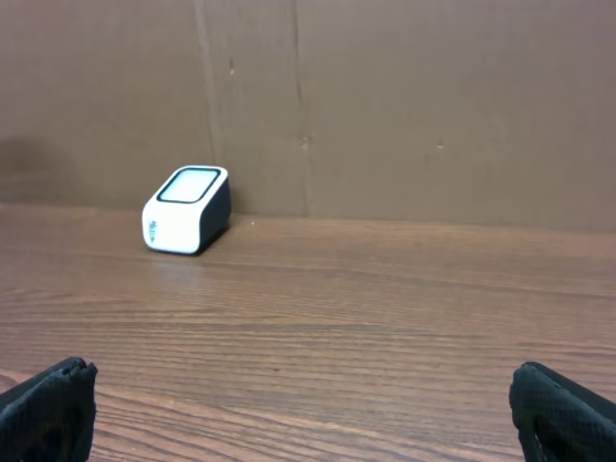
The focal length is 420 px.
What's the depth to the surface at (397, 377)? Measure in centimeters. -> It's roughly 34.2 cm from the lens.
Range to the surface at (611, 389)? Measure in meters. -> Depth: 0.318 m.
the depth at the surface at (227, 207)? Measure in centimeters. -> Roughly 61.5 cm.
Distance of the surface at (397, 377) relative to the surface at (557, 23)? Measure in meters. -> About 0.447 m.
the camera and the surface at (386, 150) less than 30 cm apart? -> No.
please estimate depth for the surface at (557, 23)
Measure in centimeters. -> It's about 47.9 cm away.
